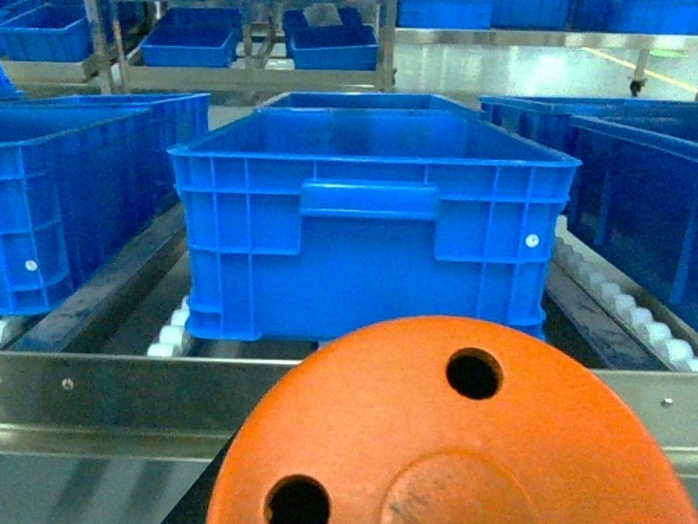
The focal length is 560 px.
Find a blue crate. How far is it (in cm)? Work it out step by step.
Position in the image: (337, 221)
Edge pixels: (186, 224), (554, 224)
Size in pixels = 554 - 186 = 368 px
Real size ~ 29.2 cm
Depth = focal length * real size / size in pixels = 560 * 29.2 / 368 = 44.4 cm
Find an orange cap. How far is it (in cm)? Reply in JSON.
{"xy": [439, 464], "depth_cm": 7.2}
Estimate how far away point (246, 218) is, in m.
0.438
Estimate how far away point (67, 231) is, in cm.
54.7
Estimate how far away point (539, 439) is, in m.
0.074
